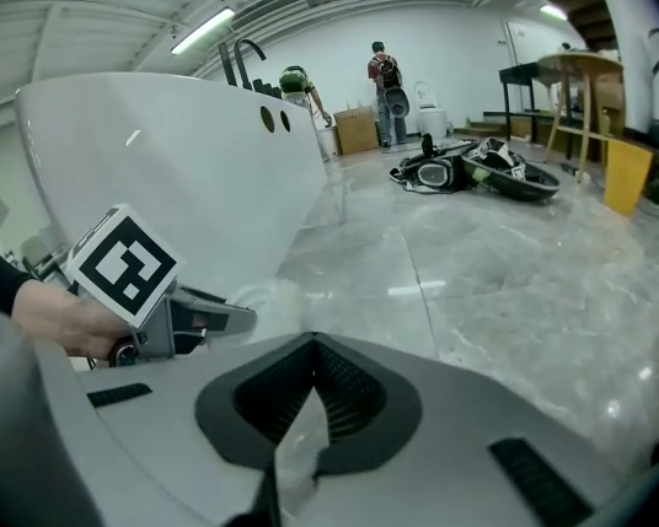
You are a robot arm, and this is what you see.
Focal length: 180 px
Of pixel (260, 127) and pixel (441, 98), the more remote from the camera is pixel (441, 98).
The scene depth at pixel (464, 235) is 47.3 centimetres.
Looking at pixel (432, 85) and pixel (176, 163), the one further back is pixel (432, 85).
The distance between the camera and pixel (182, 121) comes out to 23.8 centimetres.
